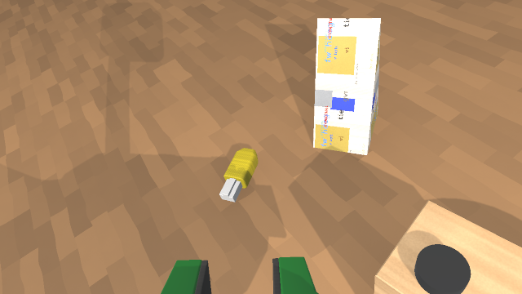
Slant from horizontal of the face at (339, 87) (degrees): 62
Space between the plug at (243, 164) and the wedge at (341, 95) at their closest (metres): 0.05
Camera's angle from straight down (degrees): 43
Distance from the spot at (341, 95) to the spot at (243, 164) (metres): 0.09
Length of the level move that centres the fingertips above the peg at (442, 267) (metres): 0.08
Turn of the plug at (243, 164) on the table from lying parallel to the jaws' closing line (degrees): 67
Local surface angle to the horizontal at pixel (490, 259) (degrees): 0
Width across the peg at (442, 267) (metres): 0.02
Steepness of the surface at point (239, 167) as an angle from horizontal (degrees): 0
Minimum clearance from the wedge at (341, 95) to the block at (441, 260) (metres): 0.09
